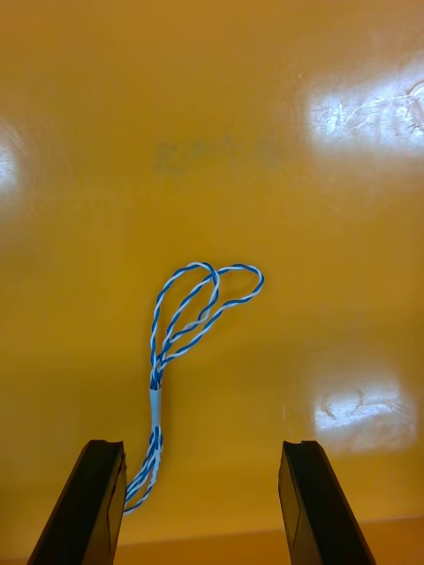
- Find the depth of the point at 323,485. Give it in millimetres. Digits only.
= 84
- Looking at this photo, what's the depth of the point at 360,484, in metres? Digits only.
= 0.189
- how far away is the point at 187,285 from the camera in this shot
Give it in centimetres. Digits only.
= 15.0
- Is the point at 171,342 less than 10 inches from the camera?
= yes
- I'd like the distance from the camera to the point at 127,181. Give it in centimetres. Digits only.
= 13.7
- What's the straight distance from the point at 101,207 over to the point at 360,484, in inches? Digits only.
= 7.7
